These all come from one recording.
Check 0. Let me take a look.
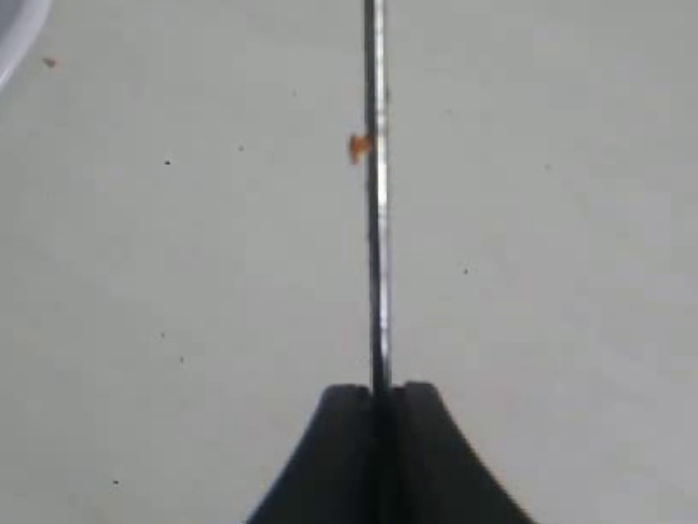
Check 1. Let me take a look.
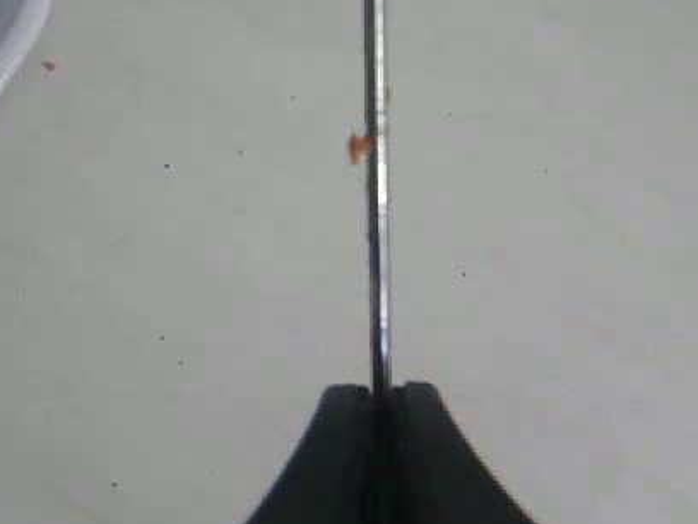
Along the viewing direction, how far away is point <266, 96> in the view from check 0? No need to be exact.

0.24 m

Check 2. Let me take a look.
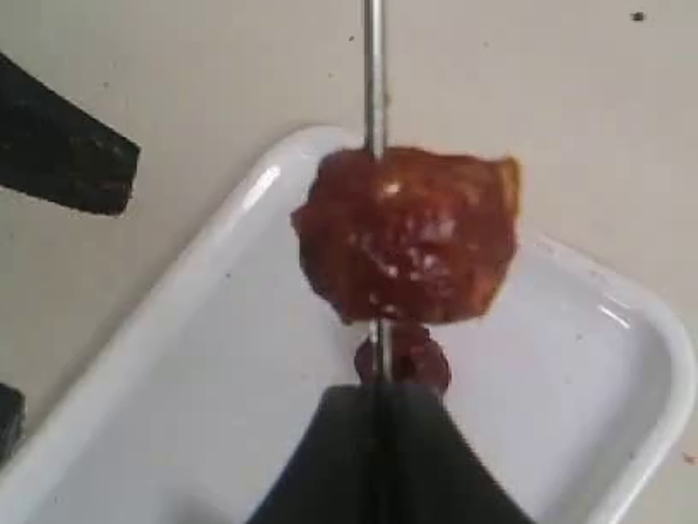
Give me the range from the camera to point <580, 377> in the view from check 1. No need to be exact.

0.24 m

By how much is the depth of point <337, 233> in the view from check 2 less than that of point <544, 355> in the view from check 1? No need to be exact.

0.14 m

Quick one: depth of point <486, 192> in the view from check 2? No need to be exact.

0.10 m

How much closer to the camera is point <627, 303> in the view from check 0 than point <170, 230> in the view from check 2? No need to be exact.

0.12 m

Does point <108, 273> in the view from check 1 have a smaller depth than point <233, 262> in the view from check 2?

yep

